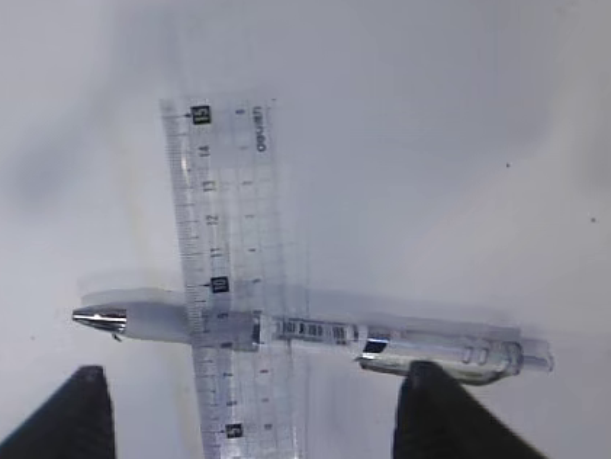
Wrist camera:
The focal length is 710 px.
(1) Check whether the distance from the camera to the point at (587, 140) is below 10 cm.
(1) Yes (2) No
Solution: 2
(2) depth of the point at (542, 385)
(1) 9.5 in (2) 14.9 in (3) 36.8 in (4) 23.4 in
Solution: 1
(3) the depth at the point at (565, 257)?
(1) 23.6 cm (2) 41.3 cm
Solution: 1
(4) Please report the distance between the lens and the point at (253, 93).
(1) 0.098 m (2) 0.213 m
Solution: 2
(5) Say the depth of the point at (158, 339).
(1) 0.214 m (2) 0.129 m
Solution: 1
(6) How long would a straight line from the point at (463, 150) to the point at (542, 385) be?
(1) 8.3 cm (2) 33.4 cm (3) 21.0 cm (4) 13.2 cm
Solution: 1
